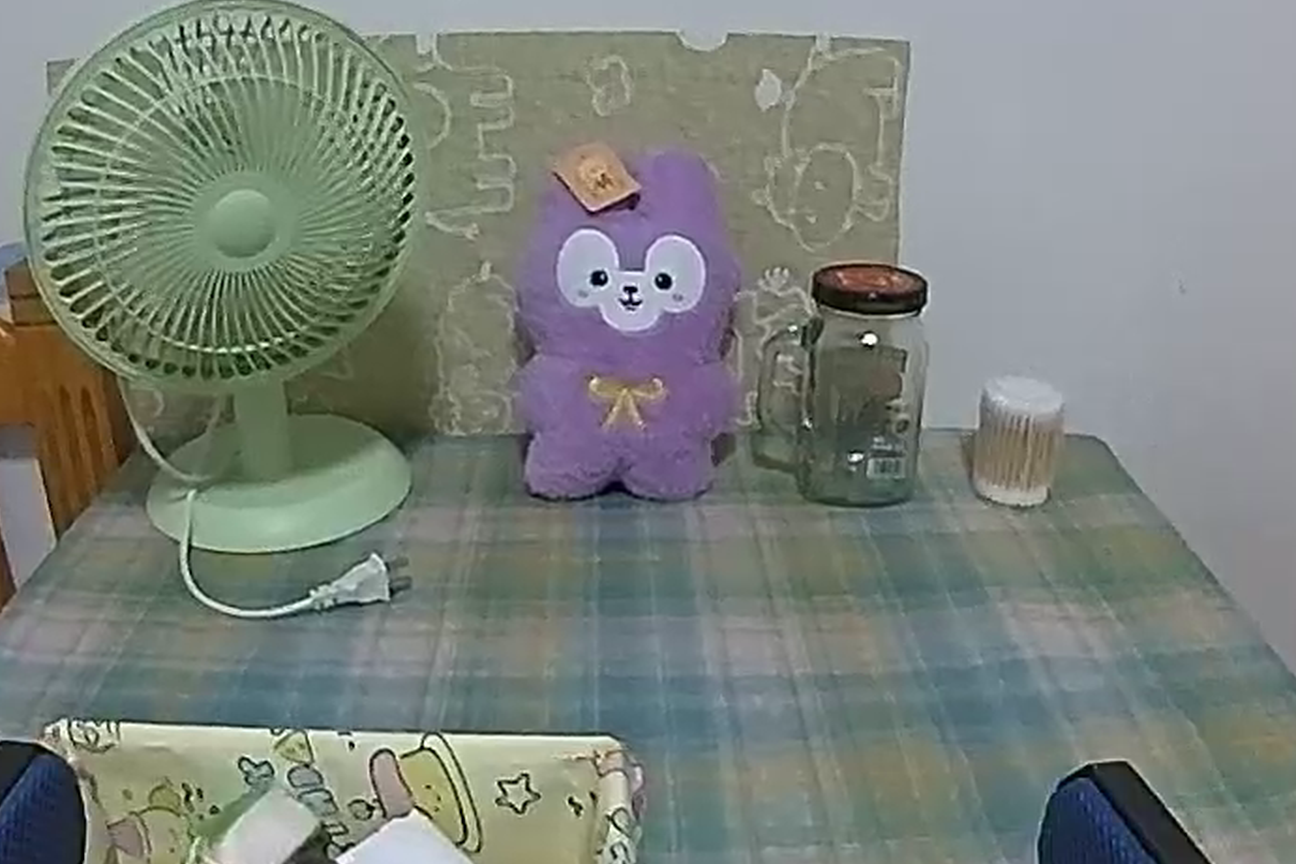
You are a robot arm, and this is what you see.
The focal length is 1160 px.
Input: If a robot wrongly reported which side of the green desk fan the purple plush toy is on, what did it report, left or right?
A) right
B) left
Output: B) left
Input: On the horizontal interval spanning the centers of the green desk fan and the purple plush toy, which end, left or right, is the green desk fan at?
A) left
B) right
Output: A) left
